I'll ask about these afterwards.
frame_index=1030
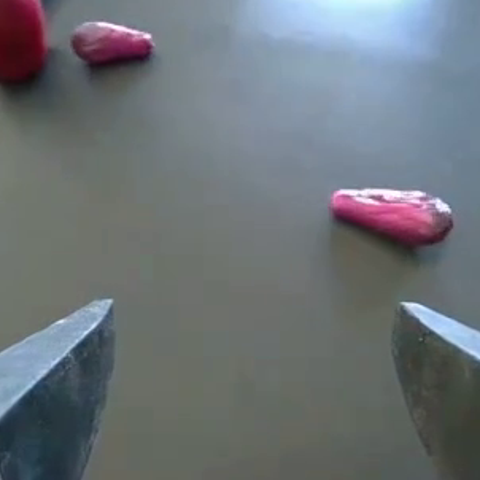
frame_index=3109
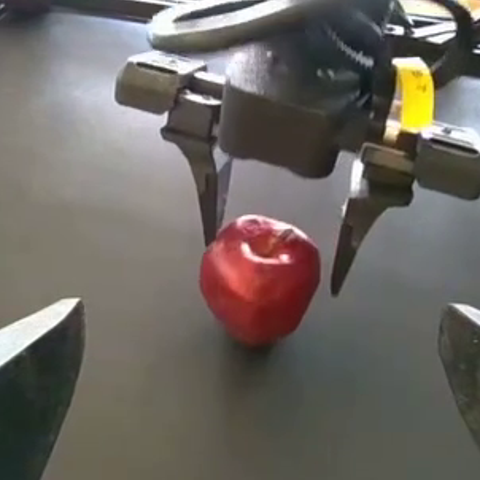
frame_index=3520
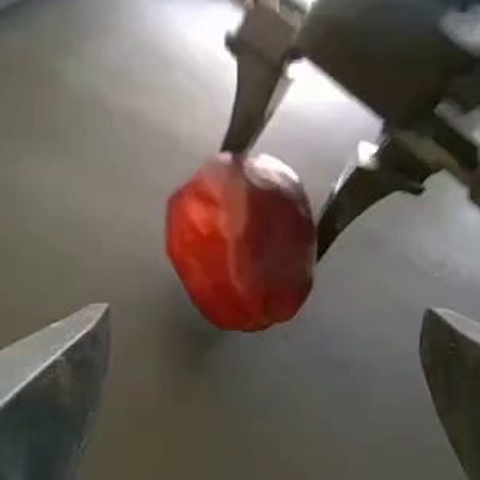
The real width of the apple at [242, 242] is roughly 6.7 cm.
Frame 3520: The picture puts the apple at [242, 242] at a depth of 20.9 cm.
